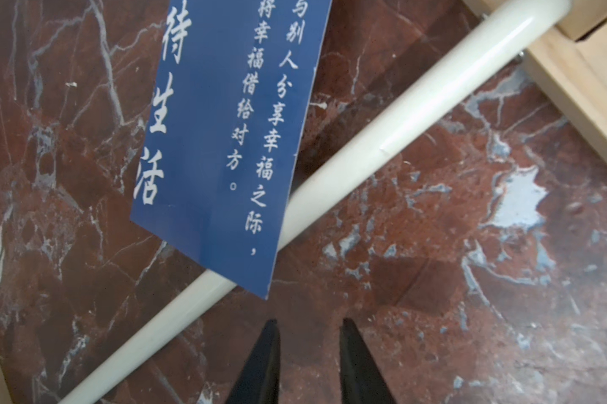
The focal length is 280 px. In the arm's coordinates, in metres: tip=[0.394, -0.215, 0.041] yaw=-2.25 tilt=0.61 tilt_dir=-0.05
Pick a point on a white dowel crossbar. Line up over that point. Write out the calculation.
White dowel crossbar: pixel (538, 5)
Going straight down, the gripper lands at: (336, 298)
Error right in the image ≈ 0.064 m
Error up in the image ≈ 0.091 m
Image right, in the arm's axes = (cos(yaw), sin(yaw)) = (cos(-2.25), sin(-2.25)) = (-0.628, -0.778)
Image up, in the arm's axes = (-sin(yaw), cos(yaw)) = (0.778, -0.628)
Move = error right · image right + error up · image up = 0.064 · (-0.628, -0.778) + 0.091 · (0.778, -0.628) = (0.031, -0.107) m
New position = tip + move = (0.394, -0.215) + (0.031, -0.107) = (0.425, -0.322) m
Distance to move = √(0.031² + (-0.107)²) = 0.111 m
Already lined up (within 0.02 m)? 0.111 ≥ 0.02, so no
